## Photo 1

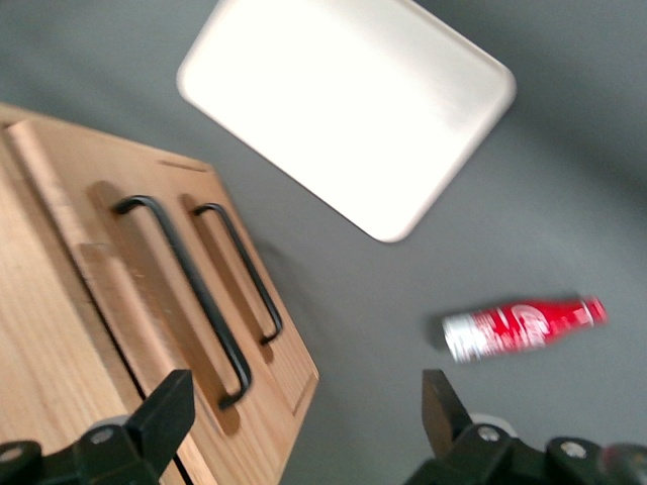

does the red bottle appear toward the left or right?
Right
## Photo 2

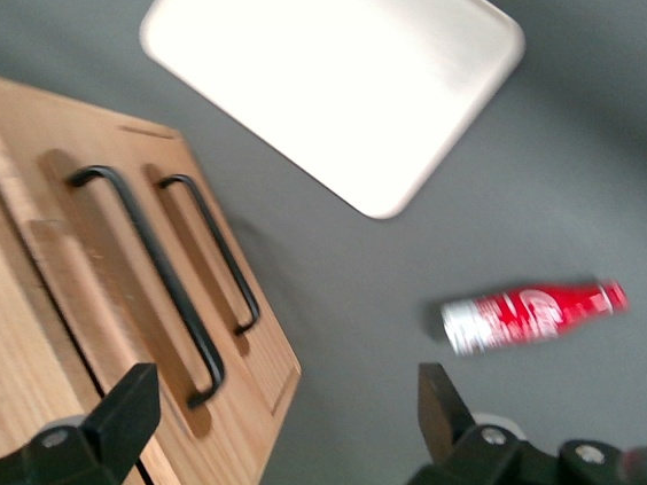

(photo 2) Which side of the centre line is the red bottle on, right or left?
Right
